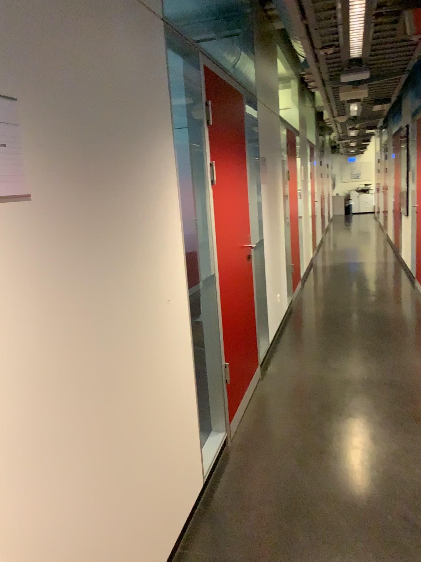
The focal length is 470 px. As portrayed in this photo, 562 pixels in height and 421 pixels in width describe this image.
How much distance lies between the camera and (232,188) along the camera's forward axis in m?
3.00

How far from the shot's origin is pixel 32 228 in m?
1.09

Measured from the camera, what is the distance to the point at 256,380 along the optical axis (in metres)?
3.56

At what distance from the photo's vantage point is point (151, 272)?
1.75m

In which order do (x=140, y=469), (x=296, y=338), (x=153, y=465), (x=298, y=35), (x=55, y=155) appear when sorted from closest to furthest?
(x=55, y=155)
(x=140, y=469)
(x=153, y=465)
(x=298, y=35)
(x=296, y=338)

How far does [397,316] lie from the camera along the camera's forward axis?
195 inches

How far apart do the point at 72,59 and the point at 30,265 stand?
1.95 feet

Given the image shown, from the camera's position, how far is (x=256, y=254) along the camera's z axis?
12.1 ft

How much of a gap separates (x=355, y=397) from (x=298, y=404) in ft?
1.29

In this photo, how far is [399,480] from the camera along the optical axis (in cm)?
229

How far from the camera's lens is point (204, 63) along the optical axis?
253 cm

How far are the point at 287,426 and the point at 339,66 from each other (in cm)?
266

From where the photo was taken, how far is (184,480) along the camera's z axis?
6.78 ft

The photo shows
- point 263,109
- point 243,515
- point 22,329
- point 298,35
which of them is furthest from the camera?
point 263,109

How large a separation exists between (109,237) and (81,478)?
69 cm

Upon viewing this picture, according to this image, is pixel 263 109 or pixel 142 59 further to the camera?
pixel 263 109

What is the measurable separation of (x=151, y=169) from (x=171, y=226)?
304 millimetres

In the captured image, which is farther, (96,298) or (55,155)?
(96,298)

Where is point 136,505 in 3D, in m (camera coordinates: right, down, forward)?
(-0.25, 0.78, 1.58)

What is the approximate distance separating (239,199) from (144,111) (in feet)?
5.17

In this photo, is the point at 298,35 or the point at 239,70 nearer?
the point at 298,35

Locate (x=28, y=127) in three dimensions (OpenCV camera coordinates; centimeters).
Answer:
(-42, -34, 107)

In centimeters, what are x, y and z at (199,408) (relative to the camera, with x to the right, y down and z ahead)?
(-5, 71, 249)
